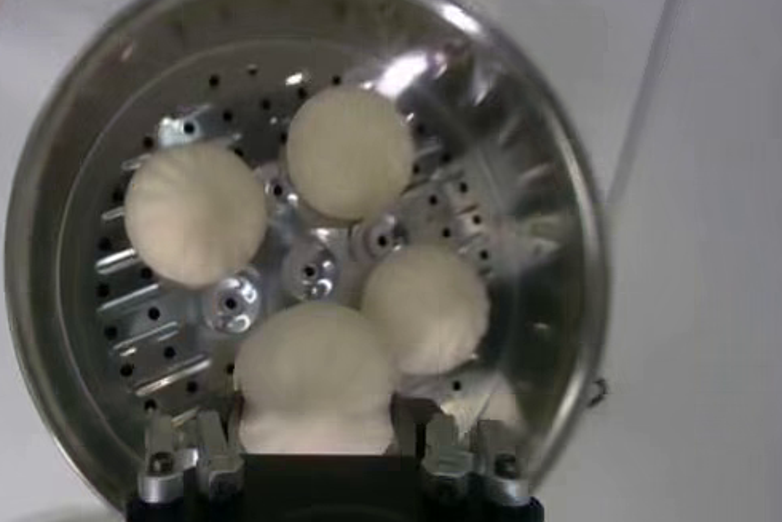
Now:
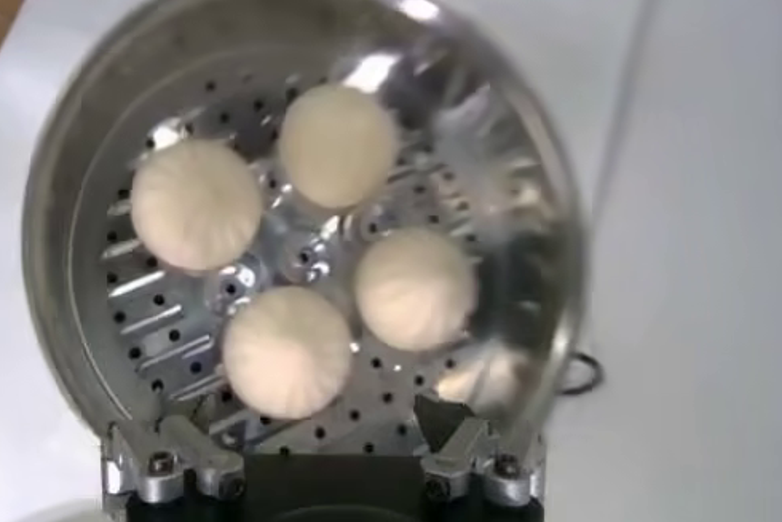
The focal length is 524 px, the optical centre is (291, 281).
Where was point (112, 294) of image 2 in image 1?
[102, 308]
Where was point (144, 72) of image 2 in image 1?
[143, 66]
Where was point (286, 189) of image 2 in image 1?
[292, 197]
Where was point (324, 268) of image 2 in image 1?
[329, 284]
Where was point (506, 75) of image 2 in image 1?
[535, 87]
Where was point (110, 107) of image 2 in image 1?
[106, 104]
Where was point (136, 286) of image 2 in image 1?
[129, 299]
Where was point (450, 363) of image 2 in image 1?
[457, 385]
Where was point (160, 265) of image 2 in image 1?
[155, 278]
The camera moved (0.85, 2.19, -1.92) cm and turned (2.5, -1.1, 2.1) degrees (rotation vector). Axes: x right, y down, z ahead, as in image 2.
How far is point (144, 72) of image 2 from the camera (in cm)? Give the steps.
Match in image 1: (143, 66)
Lens distortion: small
With the camera's turn undone = (143, 66) rotated by (-2.5, 1.1, -2.1) degrees = (149, 99)
Shift in y = 99 - 72 = 27 px
Pixels from centre = 99 - 281 = -182 px
Depth = (focal length * move down - pixels from centre * move ahead) / shift = (524 * 2.19 - (-182) * (-1.92)) / 27 = (1147.56 - 349.44) / 27 = 798.12 / 27 = 29.6 cm
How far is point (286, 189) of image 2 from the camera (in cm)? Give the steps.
Match in image 1: (292, 197)
Lens distortion: small
With the camera's turn undone = (292, 197) rotated by (-2.5, 1.1, -2.1) degrees = (299, 220)
Shift in y = 220 - 189 = 31 px
Pixels from centre = 220 - 281 = -61 px
Depth = (focal length * move down - pixels from centre * move ahead) / shift = (524 * 2.19 - (-61) * (-1.92)) / 31 = (1147.56 - 117.12) / 31 = 1030.44 / 31 = 33.2 cm
